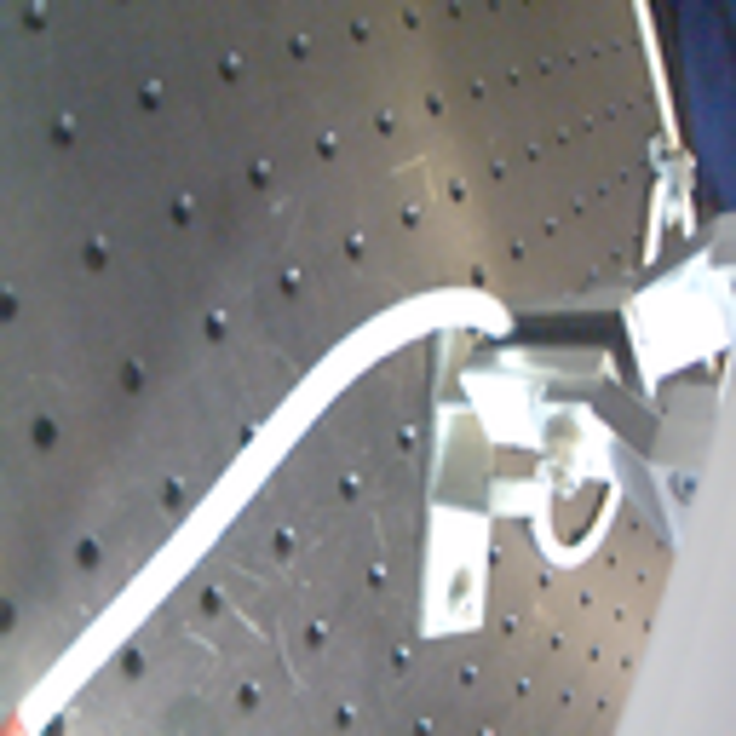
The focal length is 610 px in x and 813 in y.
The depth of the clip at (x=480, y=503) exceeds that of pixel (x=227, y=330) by 2.5 centimeters.
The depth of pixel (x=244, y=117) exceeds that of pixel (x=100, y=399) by 2.6 centimeters.
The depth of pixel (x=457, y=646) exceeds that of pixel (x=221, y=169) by 4.9 centimeters.
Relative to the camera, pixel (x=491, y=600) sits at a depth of 22.9 centimeters.
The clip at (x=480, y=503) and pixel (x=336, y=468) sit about 4.7 centimeters from each other.
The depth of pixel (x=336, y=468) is 18.9 centimeters.
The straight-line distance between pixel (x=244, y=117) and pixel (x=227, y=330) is 4.8 centimeters.
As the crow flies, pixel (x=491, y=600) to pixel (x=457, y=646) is 2.1 centimeters.
